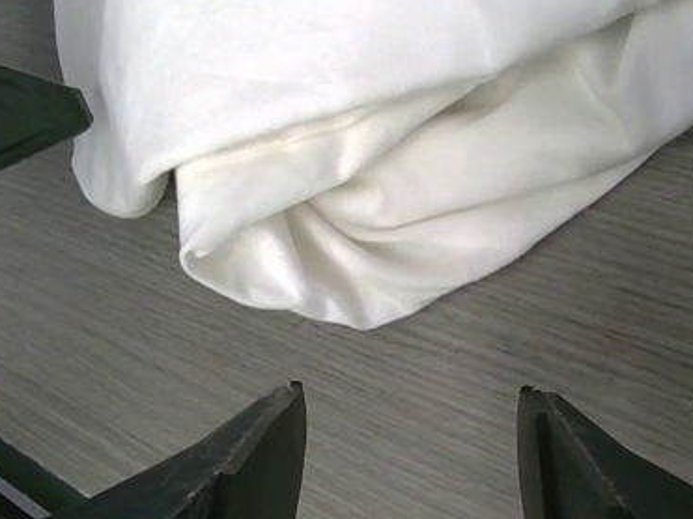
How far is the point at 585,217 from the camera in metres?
0.196

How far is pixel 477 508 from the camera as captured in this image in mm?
217

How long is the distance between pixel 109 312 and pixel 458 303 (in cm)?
16.1

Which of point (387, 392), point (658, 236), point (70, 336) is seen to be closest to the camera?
point (658, 236)

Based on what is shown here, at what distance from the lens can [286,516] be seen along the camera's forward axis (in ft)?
0.424

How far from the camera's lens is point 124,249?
0.305 metres

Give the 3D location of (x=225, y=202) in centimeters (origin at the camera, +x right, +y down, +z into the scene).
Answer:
(-3.2, -1.5, 20.2)

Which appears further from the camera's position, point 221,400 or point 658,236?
point 221,400

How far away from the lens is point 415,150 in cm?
19.8

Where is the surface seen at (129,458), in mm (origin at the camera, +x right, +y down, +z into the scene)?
(-90, 83, 309)

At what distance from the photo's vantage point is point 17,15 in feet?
1.106

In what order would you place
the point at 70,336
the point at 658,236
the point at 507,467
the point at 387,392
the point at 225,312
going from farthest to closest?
the point at 70,336, the point at 225,312, the point at 387,392, the point at 507,467, the point at 658,236

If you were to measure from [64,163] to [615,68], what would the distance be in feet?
0.795

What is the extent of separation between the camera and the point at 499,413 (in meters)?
0.212

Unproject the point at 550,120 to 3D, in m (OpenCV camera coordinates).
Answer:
(0.050, -0.034, 0.179)

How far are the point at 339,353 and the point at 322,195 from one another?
0.190 feet

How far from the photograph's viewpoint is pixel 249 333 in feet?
0.880

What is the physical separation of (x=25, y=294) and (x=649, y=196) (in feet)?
0.903

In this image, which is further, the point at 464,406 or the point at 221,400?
the point at 221,400

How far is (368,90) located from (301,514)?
155mm

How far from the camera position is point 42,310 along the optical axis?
13.29 inches

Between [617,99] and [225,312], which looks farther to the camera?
[225,312]

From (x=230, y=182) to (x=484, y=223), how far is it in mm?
69
